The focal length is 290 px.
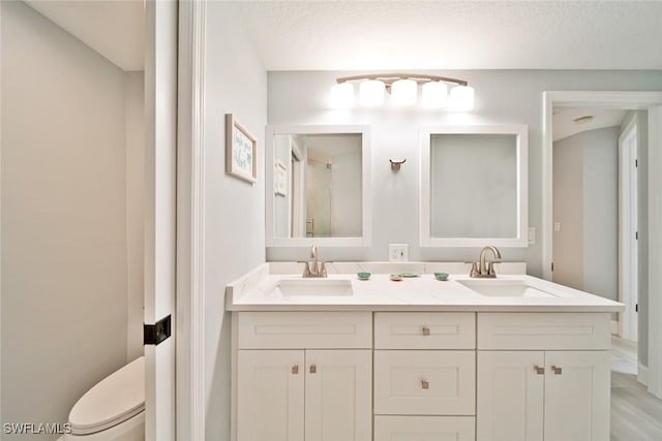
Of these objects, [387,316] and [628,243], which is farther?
[628,243]

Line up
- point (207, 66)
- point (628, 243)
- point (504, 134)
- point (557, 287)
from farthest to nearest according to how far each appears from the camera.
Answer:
1. point (628, 243)
2. point (504, 134)
3. point (557, 287)
4. point (207, 66)

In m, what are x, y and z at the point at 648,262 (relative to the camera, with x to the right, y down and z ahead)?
(2.23, 0.30, 2.03)

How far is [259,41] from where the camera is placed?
1598 mm

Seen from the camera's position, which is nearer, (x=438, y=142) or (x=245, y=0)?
(x=245, y=0)

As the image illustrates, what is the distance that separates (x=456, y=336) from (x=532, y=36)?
161 centimetres

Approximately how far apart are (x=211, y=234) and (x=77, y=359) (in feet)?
4.06

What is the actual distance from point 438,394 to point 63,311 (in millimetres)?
1849

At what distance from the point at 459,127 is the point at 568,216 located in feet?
6.98

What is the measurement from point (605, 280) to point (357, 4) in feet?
11.5

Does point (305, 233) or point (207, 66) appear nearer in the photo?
point (207, 66)

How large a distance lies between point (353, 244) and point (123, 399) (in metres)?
1.36

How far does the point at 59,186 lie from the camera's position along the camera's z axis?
4.69ft

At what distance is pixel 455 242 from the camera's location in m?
1.88

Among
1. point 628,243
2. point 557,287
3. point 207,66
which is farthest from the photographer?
point 628,243

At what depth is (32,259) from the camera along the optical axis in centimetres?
131

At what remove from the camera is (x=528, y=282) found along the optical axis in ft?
5.52

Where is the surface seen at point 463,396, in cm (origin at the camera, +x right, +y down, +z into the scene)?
(57, 75, 124)

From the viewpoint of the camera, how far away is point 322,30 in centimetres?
150

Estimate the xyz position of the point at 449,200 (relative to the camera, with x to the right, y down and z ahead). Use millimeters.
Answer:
(778, -129, 1894)

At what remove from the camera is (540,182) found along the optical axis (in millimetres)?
1880

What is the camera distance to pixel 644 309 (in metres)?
2.05

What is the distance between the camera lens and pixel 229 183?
4.09 ft
